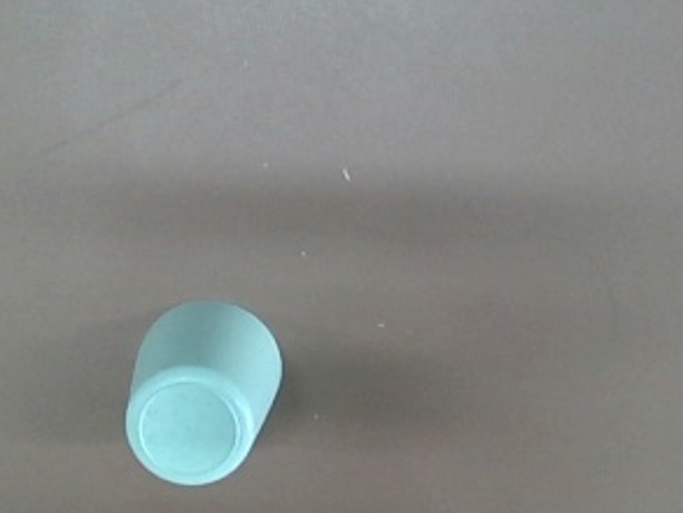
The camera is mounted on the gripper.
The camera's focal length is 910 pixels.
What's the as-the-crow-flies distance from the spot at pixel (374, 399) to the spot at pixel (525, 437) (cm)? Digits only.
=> 8.5
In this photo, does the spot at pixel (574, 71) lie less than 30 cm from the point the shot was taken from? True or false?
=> False
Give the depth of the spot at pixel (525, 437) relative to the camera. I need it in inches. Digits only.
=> 19.2
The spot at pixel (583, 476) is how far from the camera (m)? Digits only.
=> 0.493
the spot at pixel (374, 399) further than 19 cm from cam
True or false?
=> True
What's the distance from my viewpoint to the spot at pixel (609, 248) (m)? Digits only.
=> 0.466
